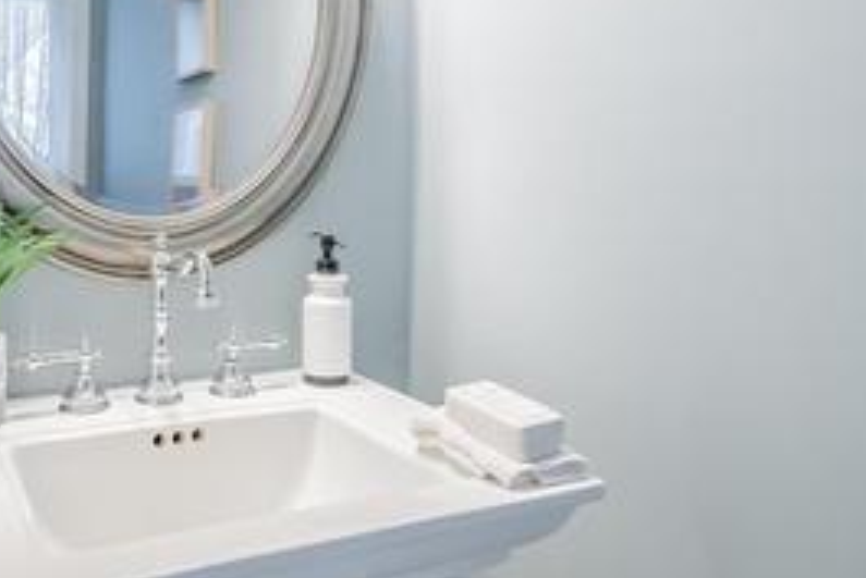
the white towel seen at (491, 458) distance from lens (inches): 39.2
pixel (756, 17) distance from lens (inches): 40.7
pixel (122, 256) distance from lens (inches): 51.1
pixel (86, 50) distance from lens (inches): 50.7
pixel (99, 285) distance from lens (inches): 50.8
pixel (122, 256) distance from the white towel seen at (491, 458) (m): 0.560
